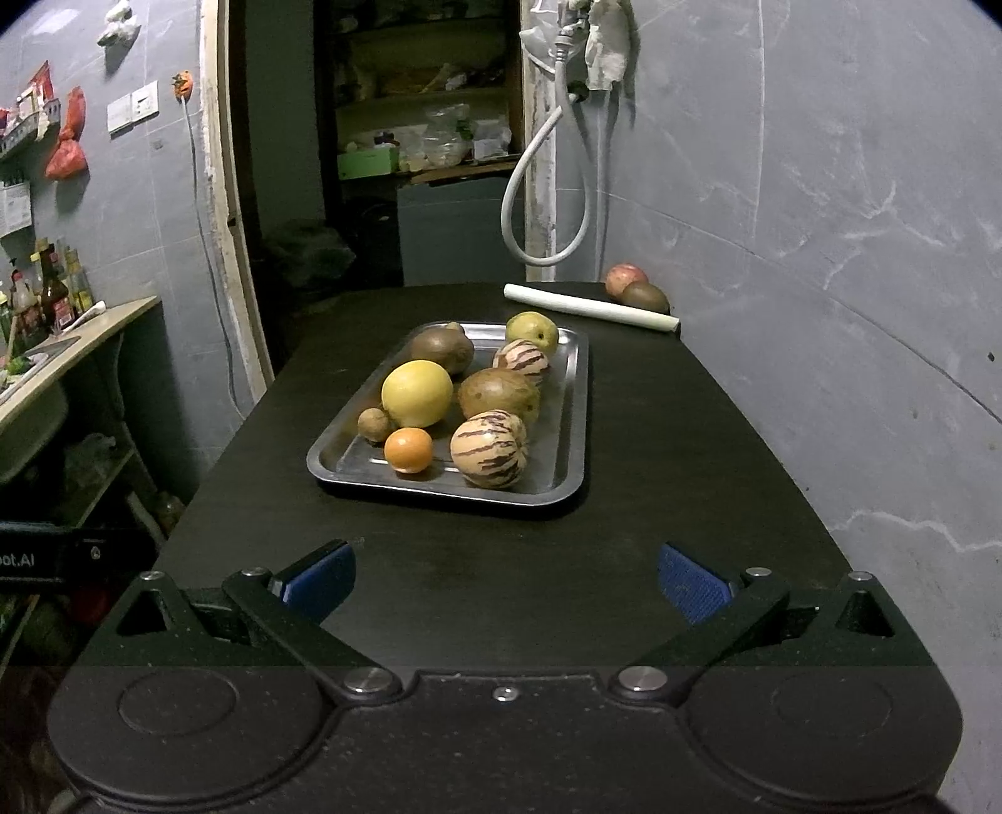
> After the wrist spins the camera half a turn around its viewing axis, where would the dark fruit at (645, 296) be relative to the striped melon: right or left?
Left.
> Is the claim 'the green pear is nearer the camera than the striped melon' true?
No.
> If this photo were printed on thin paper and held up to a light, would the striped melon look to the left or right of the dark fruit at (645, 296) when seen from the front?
Left.
